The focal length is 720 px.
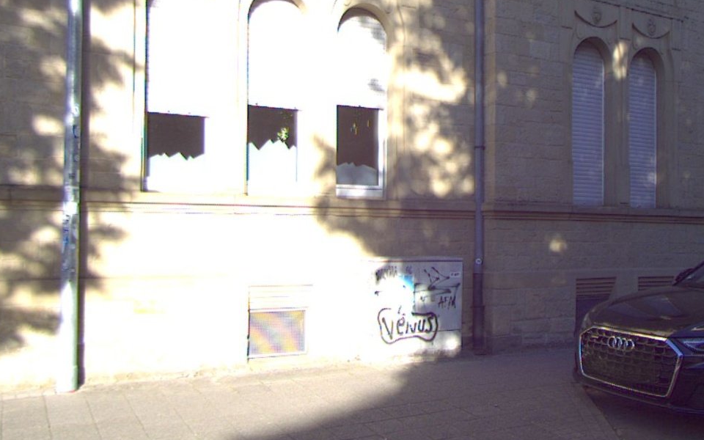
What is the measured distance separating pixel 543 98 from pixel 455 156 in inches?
53.4

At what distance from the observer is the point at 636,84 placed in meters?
9.78

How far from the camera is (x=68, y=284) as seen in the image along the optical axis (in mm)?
6500

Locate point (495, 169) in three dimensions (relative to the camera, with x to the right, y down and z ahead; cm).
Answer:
(172, -58, 842)

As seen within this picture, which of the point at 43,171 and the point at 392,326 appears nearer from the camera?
the point at 43,171

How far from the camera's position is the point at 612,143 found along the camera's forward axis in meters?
9.27

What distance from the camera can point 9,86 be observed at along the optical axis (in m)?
6.64

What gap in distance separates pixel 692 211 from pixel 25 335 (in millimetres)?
8336

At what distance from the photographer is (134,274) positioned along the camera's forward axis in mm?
7020

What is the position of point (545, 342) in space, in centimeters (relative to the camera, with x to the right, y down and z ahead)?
(238, 144, 865)

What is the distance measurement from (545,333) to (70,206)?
17.9 feet

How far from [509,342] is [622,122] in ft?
10.8

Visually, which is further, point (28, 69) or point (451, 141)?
point (451, 141)

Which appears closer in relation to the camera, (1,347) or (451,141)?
(1,347)

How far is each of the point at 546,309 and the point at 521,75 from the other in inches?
109

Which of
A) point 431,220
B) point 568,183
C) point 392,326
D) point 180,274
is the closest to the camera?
point 180,274

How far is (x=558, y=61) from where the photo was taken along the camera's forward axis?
8.85 meters

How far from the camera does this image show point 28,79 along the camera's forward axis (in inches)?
264

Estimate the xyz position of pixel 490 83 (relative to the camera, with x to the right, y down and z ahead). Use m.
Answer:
(1.65, -1.56, 8.42)

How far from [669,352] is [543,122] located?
4091 mm

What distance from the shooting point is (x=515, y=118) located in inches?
337

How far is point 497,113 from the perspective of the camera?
8.42 metres

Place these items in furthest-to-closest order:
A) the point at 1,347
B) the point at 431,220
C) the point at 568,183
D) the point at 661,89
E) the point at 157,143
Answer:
the point at 157,143 → the point at 661,89 → the point at 568,183 → the point at 431,220 → the point at 1,347
